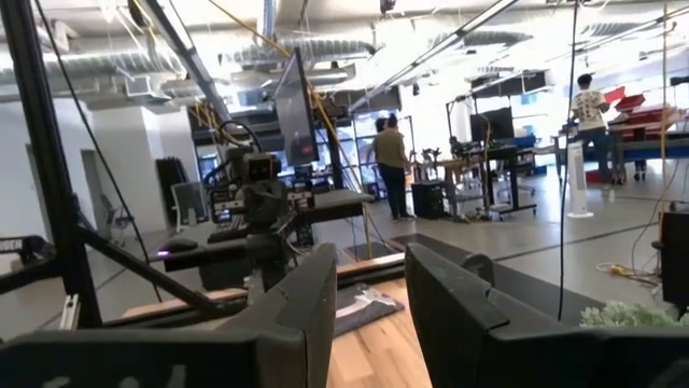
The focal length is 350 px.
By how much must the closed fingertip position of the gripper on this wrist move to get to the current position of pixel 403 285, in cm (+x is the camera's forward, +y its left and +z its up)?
(63.1, -12.1, -17.1)

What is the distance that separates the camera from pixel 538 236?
3517 millimetres

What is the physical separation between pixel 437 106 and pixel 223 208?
17.063ft

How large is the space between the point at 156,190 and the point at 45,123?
521.8 centimetres

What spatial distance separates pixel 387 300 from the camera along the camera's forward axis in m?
0.66

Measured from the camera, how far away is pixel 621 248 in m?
2.90

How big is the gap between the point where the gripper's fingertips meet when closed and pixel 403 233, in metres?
4.32

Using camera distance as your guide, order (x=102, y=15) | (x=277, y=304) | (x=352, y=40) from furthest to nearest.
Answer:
1. (x=352, y=40)
2. (x=102, y=15)
3. (x=277, y=304)

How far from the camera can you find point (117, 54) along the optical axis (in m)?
3.77

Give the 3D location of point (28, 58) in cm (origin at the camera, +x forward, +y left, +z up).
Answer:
(60.0, 54.3, 23.8)

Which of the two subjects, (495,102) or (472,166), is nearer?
(472,166)

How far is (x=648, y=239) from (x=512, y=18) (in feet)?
10.58

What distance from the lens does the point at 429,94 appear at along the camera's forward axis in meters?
5.32

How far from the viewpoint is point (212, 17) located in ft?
12.01

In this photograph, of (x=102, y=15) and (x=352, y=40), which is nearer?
(x=102, y=15)

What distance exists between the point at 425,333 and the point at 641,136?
20.025 ft

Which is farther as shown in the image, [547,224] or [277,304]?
[547,224]

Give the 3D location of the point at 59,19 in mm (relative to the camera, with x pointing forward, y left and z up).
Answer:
(3524, 2873, 1794)

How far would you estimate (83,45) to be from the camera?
372.6 centimetres

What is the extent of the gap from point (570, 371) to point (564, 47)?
248.84 inches

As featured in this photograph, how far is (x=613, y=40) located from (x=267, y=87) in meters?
4.98

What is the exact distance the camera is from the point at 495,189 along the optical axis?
4.63m

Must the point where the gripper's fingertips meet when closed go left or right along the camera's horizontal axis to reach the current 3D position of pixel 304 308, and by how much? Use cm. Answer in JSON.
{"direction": "left", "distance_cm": 1.8}

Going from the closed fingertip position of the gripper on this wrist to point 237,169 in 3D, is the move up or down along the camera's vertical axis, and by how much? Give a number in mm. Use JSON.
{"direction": "up", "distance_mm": 68}

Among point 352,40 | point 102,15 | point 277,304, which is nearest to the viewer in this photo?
point 277,304

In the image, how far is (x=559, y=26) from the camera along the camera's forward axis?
4720 mm

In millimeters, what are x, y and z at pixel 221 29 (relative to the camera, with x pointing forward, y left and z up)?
(3880, 1346, 1861)
